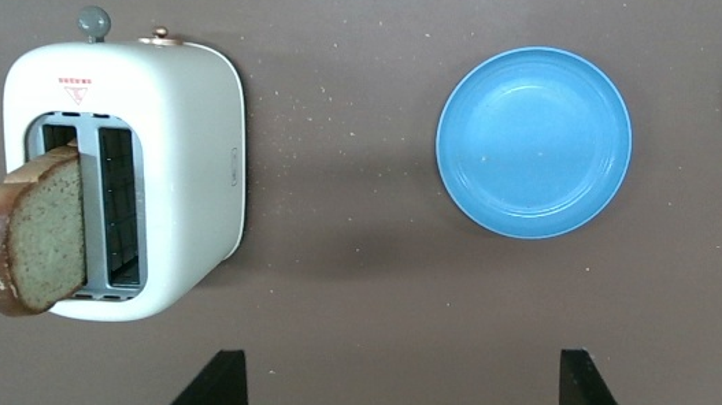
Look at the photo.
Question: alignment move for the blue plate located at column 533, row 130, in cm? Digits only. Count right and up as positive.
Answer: (+10.8, +5.9)

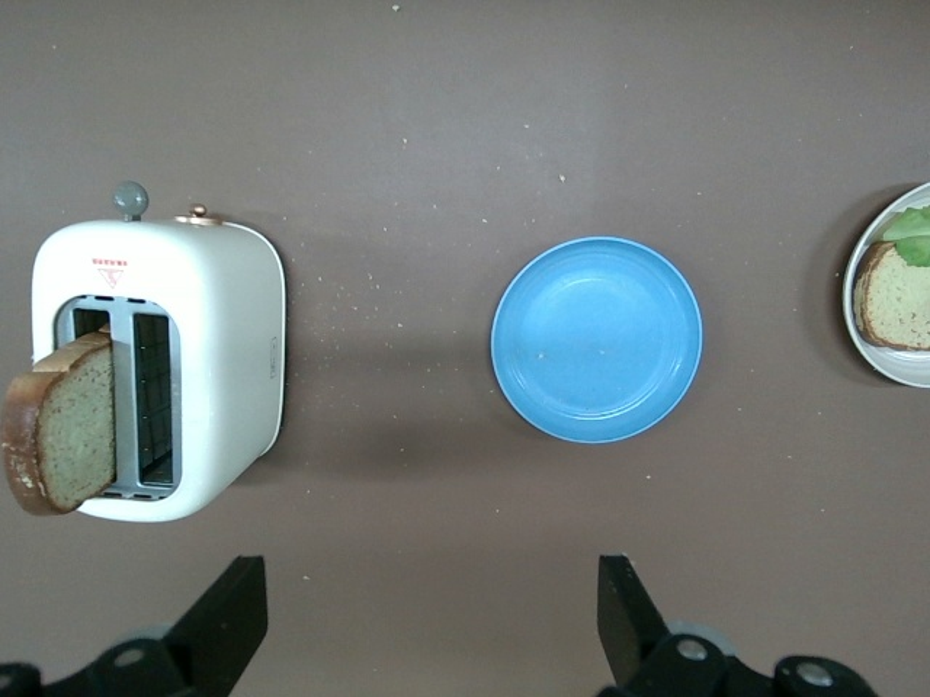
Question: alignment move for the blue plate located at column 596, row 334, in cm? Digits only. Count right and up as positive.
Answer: (+13.2, +4.8)

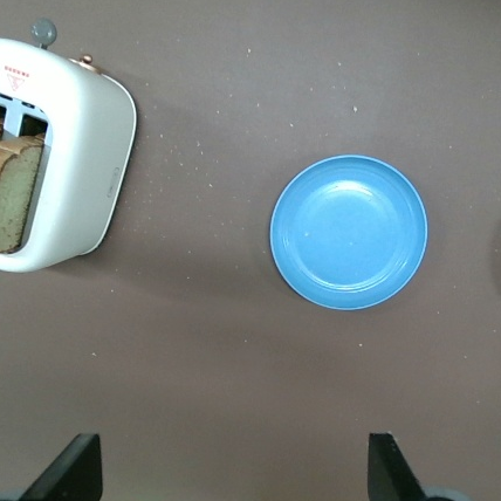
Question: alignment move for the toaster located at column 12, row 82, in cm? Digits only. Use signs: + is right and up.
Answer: (-22.5, +21.5)

